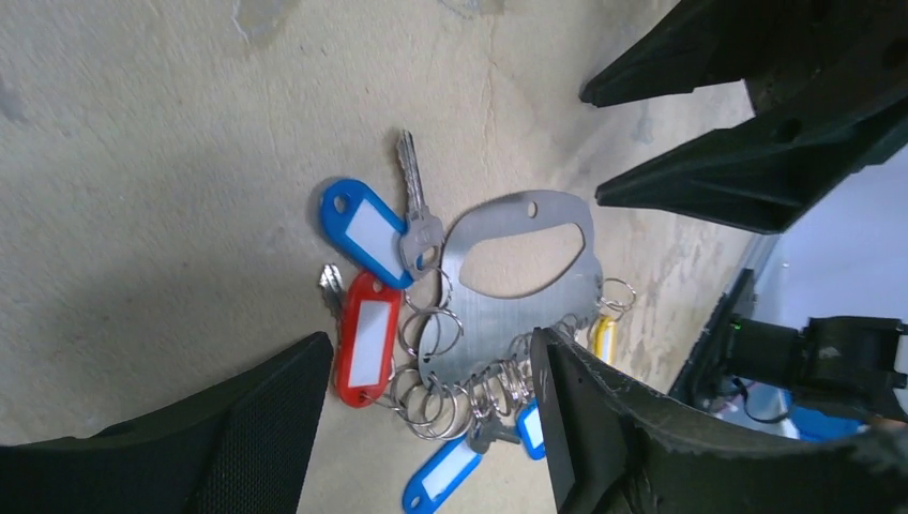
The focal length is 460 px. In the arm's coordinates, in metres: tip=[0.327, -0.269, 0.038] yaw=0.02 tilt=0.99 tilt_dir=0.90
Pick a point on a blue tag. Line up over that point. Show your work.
Blue tag: at (528, 438)
Going straight down, the gripper lands at: (388, 320)
Error right in the image: about 0.094 m
Error up in the image: about -0.085 m
Image right, in the arm's axes = (cos(yaw), sin(yaw)) = (cos(0.02), sin(0.02)) = (1.000, 0.020)
Image up, in the arm's axes = (-sin(yaw), cos(yaw)) = (-0.020, 1.000)
Move = error right * image right + error up * image up = 0.094 * (1.000, 0.020) + (-0.085) * (-0.020, 1.000) = (0.096, -0.083) m
New position = tip + move = (0.327, -0.269) + (0.096, -0.083) = (0.423, -0.352) m
Length of the move = sqrt(0.096^2 + (-0.083)^2) = 0.127 m
Lined up to begin with (within 0.02 m)? 0.127 >= 0.02, so no
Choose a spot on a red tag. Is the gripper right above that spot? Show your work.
Red tag: at (373, 300)
Going straight down, the gripper lands at: (388, 320)
Error right in the image: about -0.006 m
Error up in the image: about 0.008 m
Image right, in the arm's axes = (cos(yaw), sin(yaw)) = (cos(0.02), sin(0.02)) = (1.000, 0.020)
Image up, in the arm's axes = (-sin(yaw), cos(yaw)) = (-0.020, 1.000)
Move = error right * image right + error up * image up = -0.006 * (1.000, 0.020) + 0.008 * (-0.020, 1.000) = (-0.006, 0.008) m
New position = tip + move = (0.327, -0.269) + (-0.006, 0.008) = (0.321, -0.261) m
Length of the move = sqrt((-0.006)^2 + 0.008^2) = 0.010 m
Lined up (within 0.02 m)? 0.010 < 0.02, so yes
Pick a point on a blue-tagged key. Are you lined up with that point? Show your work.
Blue-tagged key: at (364, 227)
Going straight down, the gripper lands at: (388, 320)
Error right in the image: about -0.011 m
Error up in the image: about 0.034 m
Image right, in the arm's axes = (cos(yaw), sin(yaw)) = (cos(0.02), sin(0.02)) = (1.000, 0.020)
Image up, in the arm's axes = (-sin(yaw), cos(yaw)) = (-0.020, 1.000)
Move = error right * image right + error up * image up = -0.011 * (1.000, 0.020) + 0.034 * (-0.020, 1.000) = (-0.012, 0.034) m
New position = tip + move = (0.327, -0.269) + (-0.012, 0.034) = (0.315, -0.235) m
Length of the move = sqrt((-0.012)^2 + 0.034^2) = 0.036 m
Lined up (within 0.02 m)? 0.036 >= 0.02, so no
